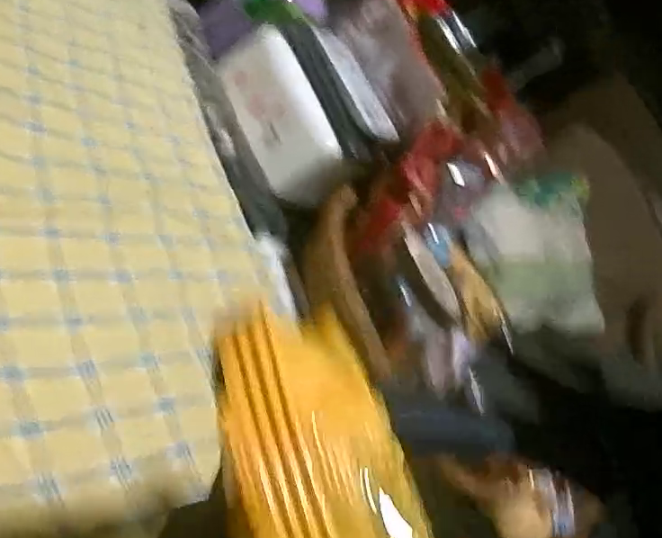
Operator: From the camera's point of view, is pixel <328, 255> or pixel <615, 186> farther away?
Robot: Pixel <615, 186>
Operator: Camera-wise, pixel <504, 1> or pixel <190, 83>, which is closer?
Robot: Pixel <190, 83>
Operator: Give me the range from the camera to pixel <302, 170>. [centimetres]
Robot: 37.8 cm
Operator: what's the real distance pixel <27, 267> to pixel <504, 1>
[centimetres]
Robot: 266.0 cm
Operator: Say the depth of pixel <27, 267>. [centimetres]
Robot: 19.0 cm
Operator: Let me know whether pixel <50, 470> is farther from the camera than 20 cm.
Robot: Nope
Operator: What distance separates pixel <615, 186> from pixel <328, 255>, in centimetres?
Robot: 143.4 cm
